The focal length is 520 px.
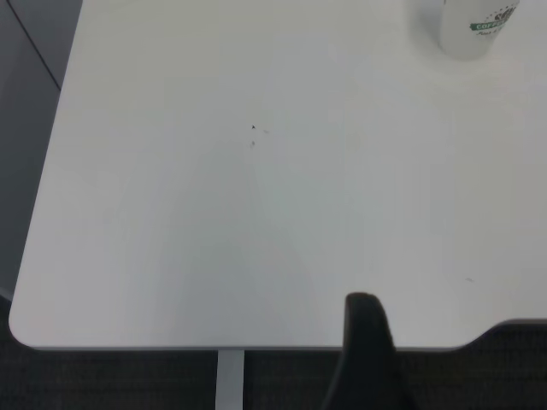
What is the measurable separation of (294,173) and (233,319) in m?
0.16

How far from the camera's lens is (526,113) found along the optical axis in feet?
1.86

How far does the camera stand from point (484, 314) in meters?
0.47

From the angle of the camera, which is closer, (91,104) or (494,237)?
(494,237)

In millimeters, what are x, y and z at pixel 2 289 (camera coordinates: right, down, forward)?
(-567, 162, 1083)

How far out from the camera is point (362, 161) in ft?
1.80

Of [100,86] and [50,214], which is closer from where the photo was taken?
[50,214]

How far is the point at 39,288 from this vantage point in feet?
1.65

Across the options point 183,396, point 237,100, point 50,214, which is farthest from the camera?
point 183,396

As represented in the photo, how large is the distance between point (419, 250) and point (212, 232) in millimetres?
202

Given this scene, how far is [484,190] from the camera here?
52.9cm

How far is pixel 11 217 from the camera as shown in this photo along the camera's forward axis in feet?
3.67

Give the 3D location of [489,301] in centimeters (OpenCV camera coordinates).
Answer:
(19.0, 8.2, 47.9)

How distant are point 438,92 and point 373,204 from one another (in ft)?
0.52

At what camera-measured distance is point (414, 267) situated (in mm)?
496

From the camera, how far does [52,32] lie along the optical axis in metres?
1.23

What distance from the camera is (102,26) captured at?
0.65m

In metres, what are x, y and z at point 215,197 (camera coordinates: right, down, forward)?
(-0.065, -0.014, 0.538)

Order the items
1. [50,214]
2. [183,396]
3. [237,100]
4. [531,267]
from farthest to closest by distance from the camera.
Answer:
[183,396] > [237,100] > [50,214] > [531,267]

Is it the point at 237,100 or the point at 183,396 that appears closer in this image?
the point at 237,100

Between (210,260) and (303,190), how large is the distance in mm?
119

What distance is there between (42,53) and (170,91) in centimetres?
81.3

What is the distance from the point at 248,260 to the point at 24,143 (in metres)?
0.86
